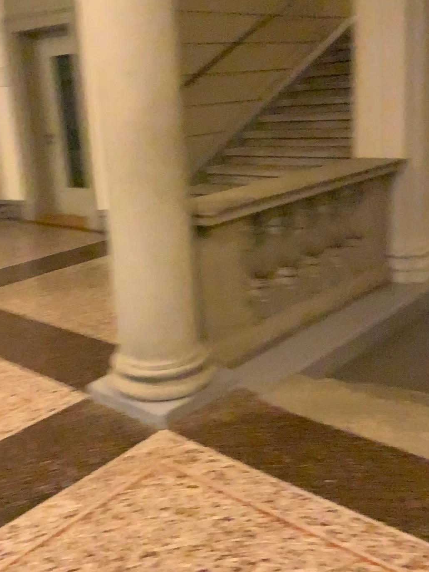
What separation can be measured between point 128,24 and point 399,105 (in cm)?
247

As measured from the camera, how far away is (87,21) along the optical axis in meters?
2.64

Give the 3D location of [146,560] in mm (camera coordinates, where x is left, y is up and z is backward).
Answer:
(216, -876, -2167)

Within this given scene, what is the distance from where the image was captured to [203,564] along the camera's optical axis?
2140mm

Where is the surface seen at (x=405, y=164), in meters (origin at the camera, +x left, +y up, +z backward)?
(-1.35, 0.86, -4.66)

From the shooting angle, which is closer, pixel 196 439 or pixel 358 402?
pixel 196 439

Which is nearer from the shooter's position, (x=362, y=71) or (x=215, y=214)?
(x=215, y=214)

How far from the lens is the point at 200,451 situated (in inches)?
109

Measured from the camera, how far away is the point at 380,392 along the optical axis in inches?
126

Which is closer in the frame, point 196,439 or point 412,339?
point 196,439

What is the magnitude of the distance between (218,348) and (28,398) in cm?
99

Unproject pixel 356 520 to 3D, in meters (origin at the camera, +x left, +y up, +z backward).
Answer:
(-0.48, -0.79, -2.30)

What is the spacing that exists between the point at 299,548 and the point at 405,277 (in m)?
3.04

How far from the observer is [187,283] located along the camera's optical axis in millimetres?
3324

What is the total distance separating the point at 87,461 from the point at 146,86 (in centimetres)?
157

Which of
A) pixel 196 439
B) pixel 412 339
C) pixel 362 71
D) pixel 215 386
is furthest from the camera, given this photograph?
pixel 412 339

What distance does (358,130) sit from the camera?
15.3ft

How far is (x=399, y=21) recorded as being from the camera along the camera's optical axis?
4.36m

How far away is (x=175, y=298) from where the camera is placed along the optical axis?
319cm

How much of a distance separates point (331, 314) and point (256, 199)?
3.46 ft

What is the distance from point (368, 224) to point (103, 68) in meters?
2.62

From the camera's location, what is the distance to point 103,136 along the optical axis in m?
2.78

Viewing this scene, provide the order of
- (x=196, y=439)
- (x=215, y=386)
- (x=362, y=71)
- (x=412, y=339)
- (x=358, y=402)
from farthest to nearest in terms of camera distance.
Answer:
(x=412, y=339), (x=362, y=71), (x=215, y=386), (x=358, y=402), (x=196, y=439)
